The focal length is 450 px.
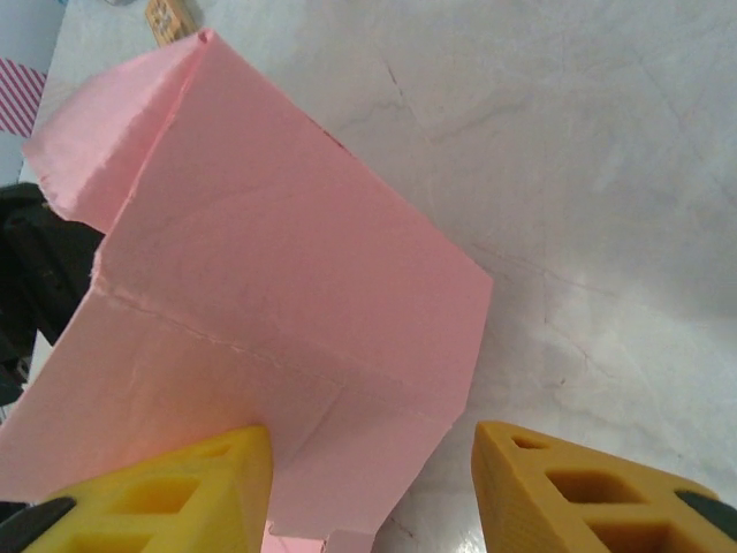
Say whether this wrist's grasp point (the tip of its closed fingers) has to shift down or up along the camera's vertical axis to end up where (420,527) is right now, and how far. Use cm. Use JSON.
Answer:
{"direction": "down", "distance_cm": 6.4}

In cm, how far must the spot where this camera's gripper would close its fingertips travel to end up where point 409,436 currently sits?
2.9

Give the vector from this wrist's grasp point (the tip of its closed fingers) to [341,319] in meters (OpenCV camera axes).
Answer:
(-0.006, -0.026, 0.002)

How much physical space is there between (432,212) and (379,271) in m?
0.10

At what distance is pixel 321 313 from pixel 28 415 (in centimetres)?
5.1

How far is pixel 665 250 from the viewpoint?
0.457 ft

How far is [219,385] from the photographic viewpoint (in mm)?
81

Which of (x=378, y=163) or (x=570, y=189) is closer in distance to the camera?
(x=570, y=189)

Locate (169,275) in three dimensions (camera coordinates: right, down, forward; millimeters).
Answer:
(-31, 0, 72)

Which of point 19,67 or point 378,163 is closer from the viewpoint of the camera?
point 378,163

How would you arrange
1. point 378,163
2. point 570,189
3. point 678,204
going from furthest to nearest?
point 378,163 → point 570,189 → point 678,204

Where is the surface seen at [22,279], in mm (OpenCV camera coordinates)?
(-144, 1, 189)

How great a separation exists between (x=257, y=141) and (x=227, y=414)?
5.1 cm

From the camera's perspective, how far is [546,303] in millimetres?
159

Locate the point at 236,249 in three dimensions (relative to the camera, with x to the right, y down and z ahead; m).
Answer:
(-0.022, -0.005, 0.079)

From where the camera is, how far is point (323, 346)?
9.1 centimetres

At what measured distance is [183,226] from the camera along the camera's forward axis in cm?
7.3

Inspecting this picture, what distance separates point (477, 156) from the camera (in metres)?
0.18

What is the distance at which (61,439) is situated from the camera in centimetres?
7.2

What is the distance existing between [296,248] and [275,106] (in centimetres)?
2.7

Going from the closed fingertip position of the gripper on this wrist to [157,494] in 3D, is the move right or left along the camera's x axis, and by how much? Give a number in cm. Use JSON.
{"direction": "left", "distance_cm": 3.5}

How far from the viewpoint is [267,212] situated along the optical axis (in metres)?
0.08

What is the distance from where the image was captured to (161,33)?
0.33 m

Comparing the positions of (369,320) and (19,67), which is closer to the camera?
(369,320)

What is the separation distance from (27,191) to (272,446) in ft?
0.59

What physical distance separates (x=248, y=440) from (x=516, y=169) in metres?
0.14

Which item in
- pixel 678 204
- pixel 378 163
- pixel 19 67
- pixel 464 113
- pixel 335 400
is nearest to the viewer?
pixel 335 400
